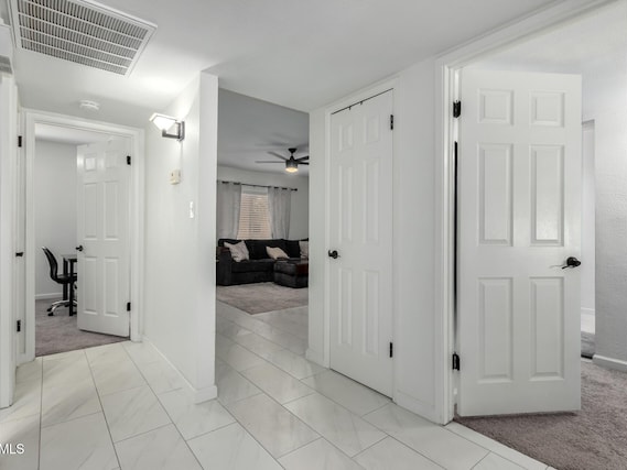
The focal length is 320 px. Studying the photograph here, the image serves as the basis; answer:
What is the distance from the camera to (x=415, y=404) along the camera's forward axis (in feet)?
6.76

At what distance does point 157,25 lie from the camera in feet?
5.42

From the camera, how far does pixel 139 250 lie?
3233mm

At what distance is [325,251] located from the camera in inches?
110

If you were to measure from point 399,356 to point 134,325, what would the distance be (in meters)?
2.67

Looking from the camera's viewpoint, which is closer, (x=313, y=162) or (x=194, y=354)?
(x=194, y=354)

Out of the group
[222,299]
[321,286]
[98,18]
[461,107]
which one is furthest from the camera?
[222,299]

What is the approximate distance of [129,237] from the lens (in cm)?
325

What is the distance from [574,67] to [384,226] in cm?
183

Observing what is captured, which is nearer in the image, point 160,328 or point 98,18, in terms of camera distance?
point 98,18

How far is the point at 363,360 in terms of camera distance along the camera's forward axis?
2461 millimetres

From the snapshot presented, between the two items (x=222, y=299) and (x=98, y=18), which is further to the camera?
(x=222, y=299)

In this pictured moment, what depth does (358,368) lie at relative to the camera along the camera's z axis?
8.17 ft

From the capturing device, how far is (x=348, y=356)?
2577mm

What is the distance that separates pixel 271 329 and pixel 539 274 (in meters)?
2.66

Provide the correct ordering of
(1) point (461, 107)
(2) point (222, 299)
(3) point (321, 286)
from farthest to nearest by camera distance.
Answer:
(2) point (222, 299)
(3) point (321, 286)
(1) point (461, 107)

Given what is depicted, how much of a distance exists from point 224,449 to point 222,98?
10.7 ft

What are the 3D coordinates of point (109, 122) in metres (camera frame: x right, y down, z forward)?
(-2.04, -1.12, 3.07)

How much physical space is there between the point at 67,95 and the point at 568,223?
375cm

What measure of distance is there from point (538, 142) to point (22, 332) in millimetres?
4259

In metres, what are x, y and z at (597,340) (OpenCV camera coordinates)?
(2.49, 0.93, 2.91)

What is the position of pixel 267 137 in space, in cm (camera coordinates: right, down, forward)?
(-73, -153, 492)

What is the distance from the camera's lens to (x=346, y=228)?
262cm
